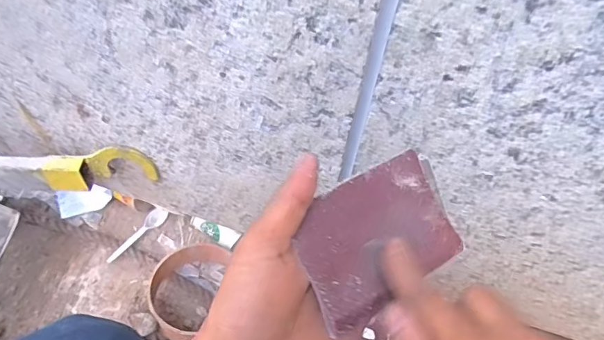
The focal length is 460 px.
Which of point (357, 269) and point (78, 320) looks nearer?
point (357, 269)

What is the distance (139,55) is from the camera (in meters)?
0.48

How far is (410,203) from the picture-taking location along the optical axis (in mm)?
311

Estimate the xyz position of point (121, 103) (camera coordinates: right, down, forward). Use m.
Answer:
(-0.222, -0.081, 0.569)

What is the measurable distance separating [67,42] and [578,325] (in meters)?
0.75

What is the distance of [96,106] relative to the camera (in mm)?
592

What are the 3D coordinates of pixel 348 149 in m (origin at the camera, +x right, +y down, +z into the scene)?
(0.050, -0.021, 0.497)

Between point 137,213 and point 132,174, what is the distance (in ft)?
0.65

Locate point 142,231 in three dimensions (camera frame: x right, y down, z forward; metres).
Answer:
(-0.304, 0.118, 0.874)

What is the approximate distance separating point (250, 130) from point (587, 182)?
0.34m

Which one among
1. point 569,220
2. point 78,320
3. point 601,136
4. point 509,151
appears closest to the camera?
point 78,320

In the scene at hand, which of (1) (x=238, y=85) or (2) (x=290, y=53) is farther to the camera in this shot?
(1) (x=238, y=85)

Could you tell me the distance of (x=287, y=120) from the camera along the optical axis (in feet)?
1.61

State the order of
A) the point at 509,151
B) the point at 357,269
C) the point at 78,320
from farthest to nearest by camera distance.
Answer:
1. the point at 509,151
2. the point at 78,320
3. the point at 357,269

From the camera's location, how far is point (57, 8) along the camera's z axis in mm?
459

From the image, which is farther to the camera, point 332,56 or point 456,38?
point 332,56

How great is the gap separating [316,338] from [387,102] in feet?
0.80

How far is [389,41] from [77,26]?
31.8 centimetres

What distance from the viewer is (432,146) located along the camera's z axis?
0.45 meters

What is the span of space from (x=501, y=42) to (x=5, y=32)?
0.52 m

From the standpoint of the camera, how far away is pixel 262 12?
38.4 centimetres

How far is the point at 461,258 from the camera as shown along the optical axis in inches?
24.23

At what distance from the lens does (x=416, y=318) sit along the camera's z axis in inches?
9.47
